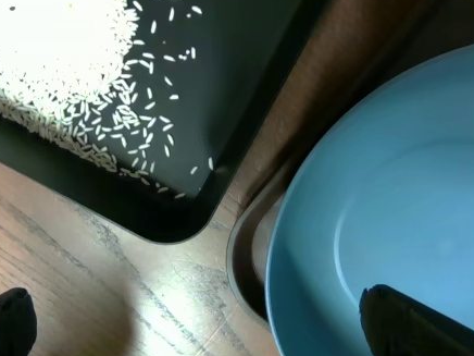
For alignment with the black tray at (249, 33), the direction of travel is right.
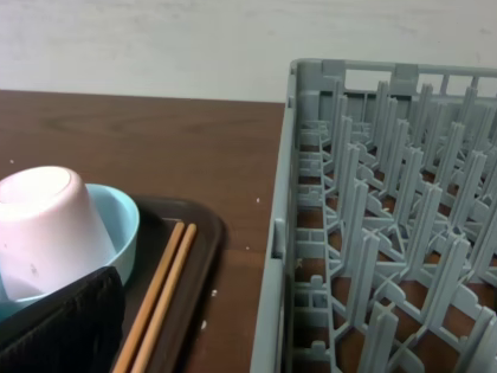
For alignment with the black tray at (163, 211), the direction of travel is left.
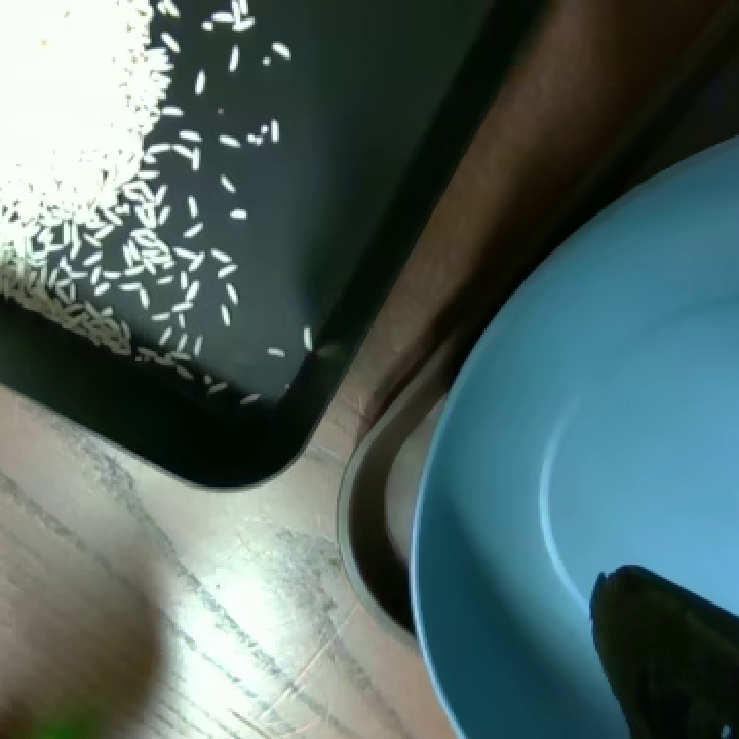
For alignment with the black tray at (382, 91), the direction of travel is right.
